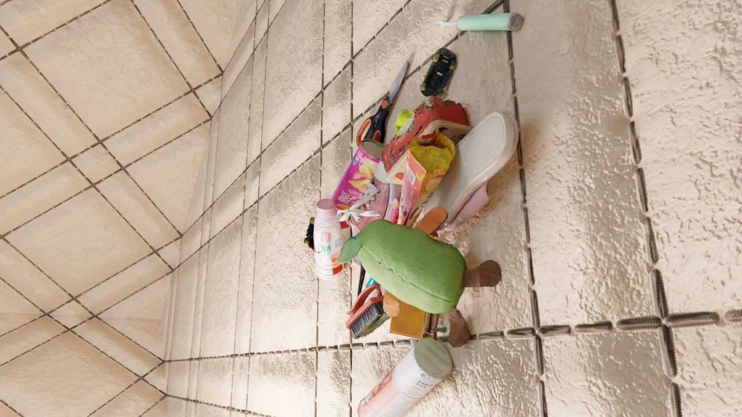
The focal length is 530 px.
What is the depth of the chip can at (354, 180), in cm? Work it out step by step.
Opposite edges: (360, 142), (357, 232)
Actual size parallel to the image plane ≈ 19.5 cm
Size in the image = sqrt((360 - 357)^2 + (232 - 142)^2) = 90 px
Distance from the camera = focal length * actual size / size in the image = 530 * 19.5 / 90 = 114.8 cm
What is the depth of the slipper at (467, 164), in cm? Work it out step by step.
Opposite edges: (508, 112), (427, 211)
Actual size parallel to the image plane ≈ 19.9 cm
Size in the image = sqrt((508 - 427)^2 + (211 - 112)^2) = 128 px
Distance from the camera = focal length * actual size / size in the image = 530 * 19.9 / 128 = 82.4 cm
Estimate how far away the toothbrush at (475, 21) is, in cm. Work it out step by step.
Opposite edges: (437, 21), (523, 21)
Actual size parallel to the image plane ≈ 14.6 cm
Size in the image = 523 - 437 = 86 px
Distance from the camera = focal length * actual size / size in the image = 530 * 14.6 / 86 = 90.0 cm
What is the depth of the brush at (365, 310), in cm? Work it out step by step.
Opposite edges: (383, 295), (351, 335)
Actual size parallel to the image plane ≈ 10.0 cm
Size in the image = sqrt((383 - 351)^2 + (335 - 295)^2) = 51 px
Distance from the camera = focal length * actual size / size in the image = 530 * 10.0 / 51 = 103.9 cm
